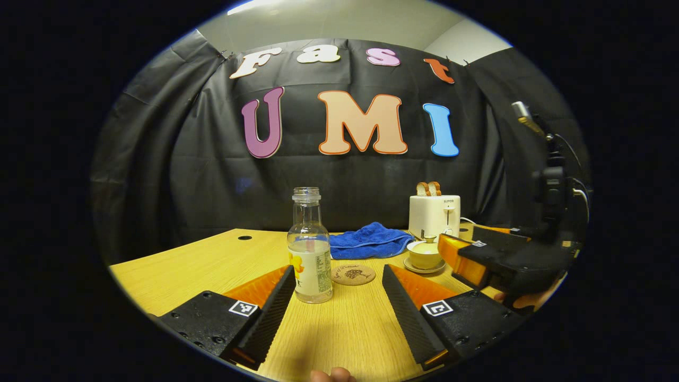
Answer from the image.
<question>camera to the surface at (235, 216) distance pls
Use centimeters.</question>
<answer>67.4 centimeters</answer>
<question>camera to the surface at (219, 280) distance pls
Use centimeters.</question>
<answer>24.9 centimeters</answer>
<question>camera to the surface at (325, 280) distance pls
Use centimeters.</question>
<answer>22.5 centimeters</answer>
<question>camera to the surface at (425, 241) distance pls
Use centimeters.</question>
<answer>32.6 centimeters</answer>
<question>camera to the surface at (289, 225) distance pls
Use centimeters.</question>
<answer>68.0 centimeters</answer>
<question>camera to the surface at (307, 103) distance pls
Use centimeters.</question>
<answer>61.1 centimeters</answer>
